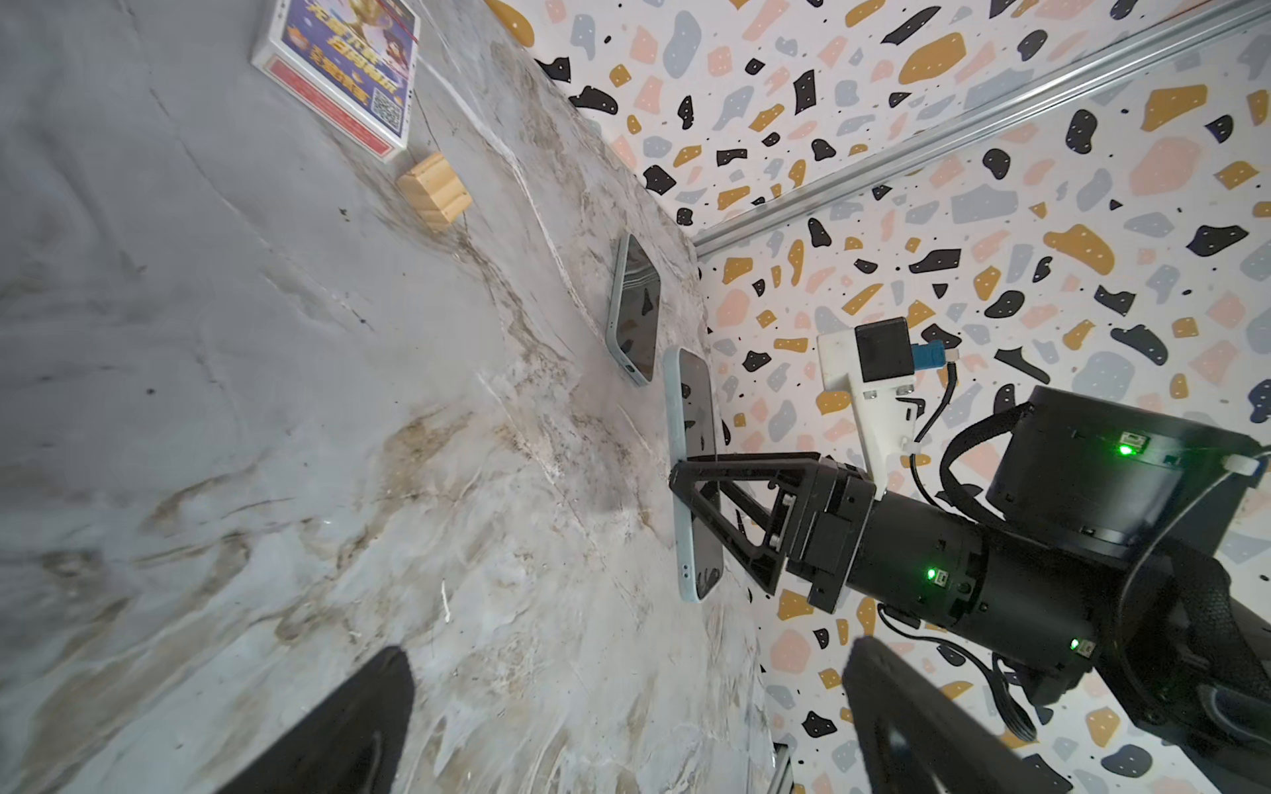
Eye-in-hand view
Any idea how wide the small wooden block is?
[A] 6.1 cm
[B] 3.1 cm
[B] 3.1 cm
Give me the depth of the phone at x=637, y=282.
[A] 46.0 cm
[B] 74.7 cm
[C] 28.4 cm
[D] 17.5 cm
[A] 46.0 cm
At what distance from the camera does the small wooden block appear?
[A] 24.3 cm
[B] 7.5 cm
[C] 13.5 cm
[A] 24.3 cm
